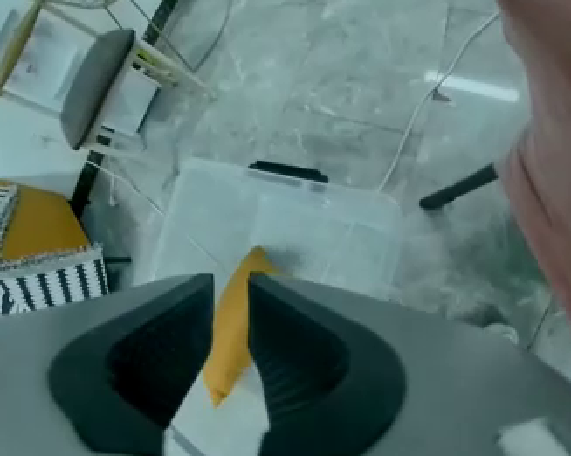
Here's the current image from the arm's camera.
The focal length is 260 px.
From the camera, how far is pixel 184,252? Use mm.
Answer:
575
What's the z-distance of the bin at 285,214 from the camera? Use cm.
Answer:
71.7
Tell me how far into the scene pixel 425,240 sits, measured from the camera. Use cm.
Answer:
59.4
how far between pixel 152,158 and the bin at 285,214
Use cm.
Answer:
70.1
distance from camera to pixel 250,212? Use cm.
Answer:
70.9
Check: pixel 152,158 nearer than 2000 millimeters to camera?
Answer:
Yes.
